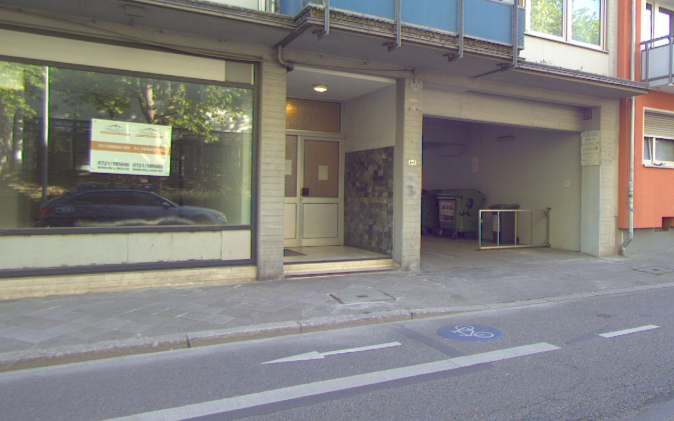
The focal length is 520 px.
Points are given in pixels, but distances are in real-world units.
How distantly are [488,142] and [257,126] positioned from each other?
352 inches

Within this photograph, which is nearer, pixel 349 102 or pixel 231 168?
pixel 231 168

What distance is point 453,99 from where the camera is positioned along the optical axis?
1040cm

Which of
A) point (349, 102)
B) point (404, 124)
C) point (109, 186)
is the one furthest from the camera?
point (109, 186)

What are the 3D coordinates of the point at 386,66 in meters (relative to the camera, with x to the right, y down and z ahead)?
(0.88, -2.43, 9.10)

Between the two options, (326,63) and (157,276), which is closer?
(157,276)

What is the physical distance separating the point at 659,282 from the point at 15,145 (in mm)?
13014

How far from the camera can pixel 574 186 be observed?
40.1ft

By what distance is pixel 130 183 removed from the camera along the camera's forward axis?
2082 cm

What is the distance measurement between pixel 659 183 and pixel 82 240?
12277mm

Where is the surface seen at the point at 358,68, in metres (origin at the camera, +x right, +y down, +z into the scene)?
(0.38, -2.35, 8.96)

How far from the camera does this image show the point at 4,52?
23.4 ft

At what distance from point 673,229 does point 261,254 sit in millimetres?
10757

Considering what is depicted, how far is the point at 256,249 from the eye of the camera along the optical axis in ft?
27.5

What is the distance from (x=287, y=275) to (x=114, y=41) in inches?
160

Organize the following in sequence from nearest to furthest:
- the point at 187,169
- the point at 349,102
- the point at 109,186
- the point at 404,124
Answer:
1. the point at 404,124
2. the point at 349,102
3. the point at 187,169
4. the point at 109,186

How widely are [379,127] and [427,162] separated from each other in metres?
8.50

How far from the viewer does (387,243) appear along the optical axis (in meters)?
9.80

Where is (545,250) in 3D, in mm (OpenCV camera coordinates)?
(4724, 872, 11410)

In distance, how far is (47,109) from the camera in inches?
600

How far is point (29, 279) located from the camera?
24.0 feet

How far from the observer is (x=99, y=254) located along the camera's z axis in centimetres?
765

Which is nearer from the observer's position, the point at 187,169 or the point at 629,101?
the point at 629,101
